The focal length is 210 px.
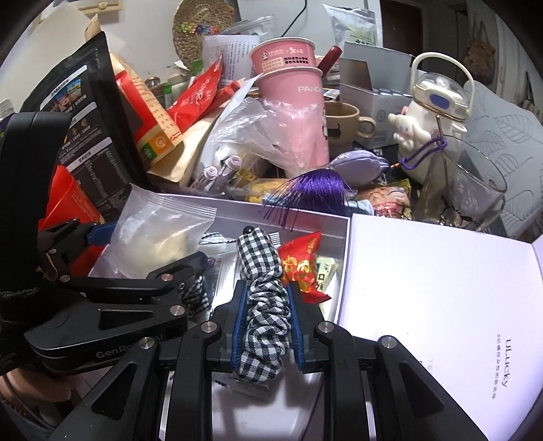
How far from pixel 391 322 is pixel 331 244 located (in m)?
0.088

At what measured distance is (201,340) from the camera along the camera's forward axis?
0.226 feet

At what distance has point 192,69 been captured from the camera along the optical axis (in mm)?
324

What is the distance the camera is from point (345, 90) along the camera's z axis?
0.912ft

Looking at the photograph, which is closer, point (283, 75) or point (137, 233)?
point (137, 233)

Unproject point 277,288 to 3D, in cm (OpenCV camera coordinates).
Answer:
(0.6, 3.1, 11.0)

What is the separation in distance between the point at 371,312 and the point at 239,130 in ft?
0.502

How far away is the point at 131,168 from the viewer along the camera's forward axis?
0.681ft

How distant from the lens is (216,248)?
0.155 meters

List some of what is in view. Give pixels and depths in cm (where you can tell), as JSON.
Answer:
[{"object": "black-and-white checked scrunchie", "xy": [263, 285], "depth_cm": 11.0}, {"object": "purple tassel sachet", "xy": [315, 190], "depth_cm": 15.9}, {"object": "white kettle", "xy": [431, 112]}, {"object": "red snack packet", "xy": [302, 261], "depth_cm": 14.9}, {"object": "glass", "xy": [468, 183]}]

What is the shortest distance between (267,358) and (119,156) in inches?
9.87

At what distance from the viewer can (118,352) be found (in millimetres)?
63

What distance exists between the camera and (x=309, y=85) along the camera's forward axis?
18.7 cm

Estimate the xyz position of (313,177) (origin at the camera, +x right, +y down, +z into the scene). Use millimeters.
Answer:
(37, -43, 163)

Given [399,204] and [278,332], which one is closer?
[278,332]

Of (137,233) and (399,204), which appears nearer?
(137,233)

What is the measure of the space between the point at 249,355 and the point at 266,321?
18 mm

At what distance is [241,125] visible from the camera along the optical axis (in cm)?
14.7
